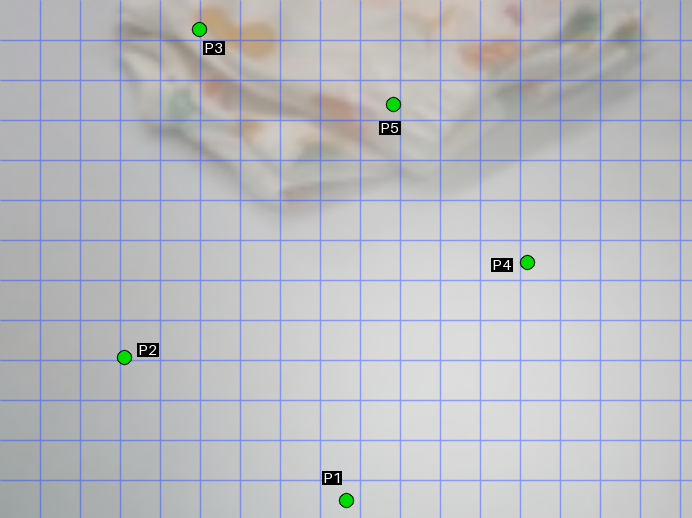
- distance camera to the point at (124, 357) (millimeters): 200
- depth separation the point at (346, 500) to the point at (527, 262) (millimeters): 55
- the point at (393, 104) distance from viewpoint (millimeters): 241
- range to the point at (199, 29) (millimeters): 264
